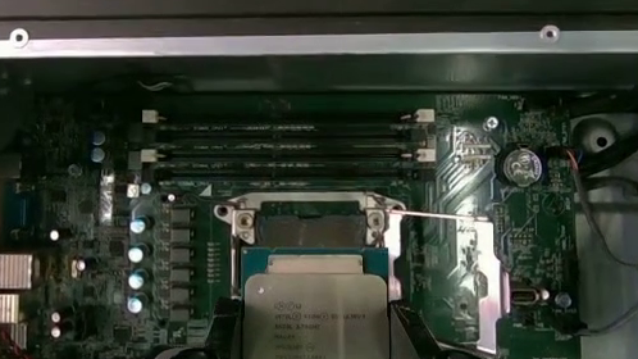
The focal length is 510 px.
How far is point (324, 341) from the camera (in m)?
0.14
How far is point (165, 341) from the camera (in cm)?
26.9
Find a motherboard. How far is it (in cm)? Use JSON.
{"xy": [145, 194], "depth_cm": 27.1}
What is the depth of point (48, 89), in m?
0.27
